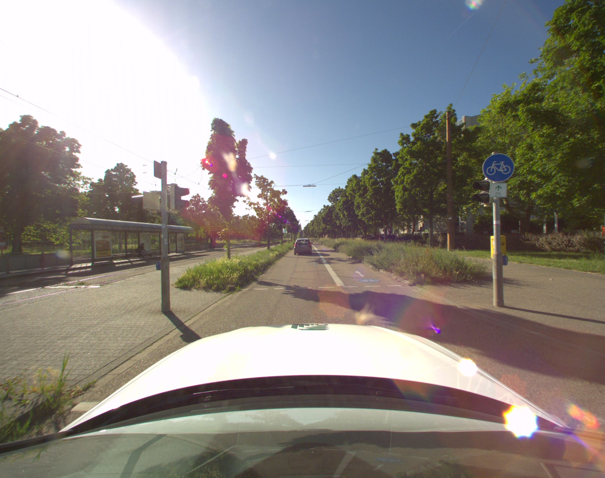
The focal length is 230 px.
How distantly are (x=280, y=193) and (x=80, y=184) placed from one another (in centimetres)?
3053

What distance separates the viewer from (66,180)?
25461 mm

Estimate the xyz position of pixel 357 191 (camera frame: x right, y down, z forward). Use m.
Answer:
(7.07, -6.35, 31.79)

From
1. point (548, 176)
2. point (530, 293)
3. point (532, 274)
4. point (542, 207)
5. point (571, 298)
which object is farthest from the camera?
point (542, 207)

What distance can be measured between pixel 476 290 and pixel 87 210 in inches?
1573

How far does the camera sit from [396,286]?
6.87m

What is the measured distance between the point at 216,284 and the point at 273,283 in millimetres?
1915

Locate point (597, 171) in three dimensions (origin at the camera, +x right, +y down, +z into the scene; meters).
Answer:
(9.49, -2.12, 7.40)

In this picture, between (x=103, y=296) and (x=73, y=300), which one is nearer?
(x=73, y=300)

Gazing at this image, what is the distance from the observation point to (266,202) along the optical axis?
66.9ft

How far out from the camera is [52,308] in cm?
528

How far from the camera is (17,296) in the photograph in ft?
21.1

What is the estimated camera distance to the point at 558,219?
28700mm

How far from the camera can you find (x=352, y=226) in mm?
53615

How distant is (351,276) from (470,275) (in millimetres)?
3826

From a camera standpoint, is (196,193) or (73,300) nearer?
(73,300)

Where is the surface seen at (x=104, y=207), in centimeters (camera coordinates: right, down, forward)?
(-2804, -415, 3133)

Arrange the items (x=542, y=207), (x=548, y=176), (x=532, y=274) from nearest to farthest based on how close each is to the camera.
(x=532, y=274) → (x=548, y=176) → (x=542, y=207)

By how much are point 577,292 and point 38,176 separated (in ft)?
118

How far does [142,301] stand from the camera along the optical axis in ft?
18.9

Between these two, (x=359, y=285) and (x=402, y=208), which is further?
(x=402, y=208)

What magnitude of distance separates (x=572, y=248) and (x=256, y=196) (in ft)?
81.0

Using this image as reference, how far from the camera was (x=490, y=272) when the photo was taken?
8263 mm
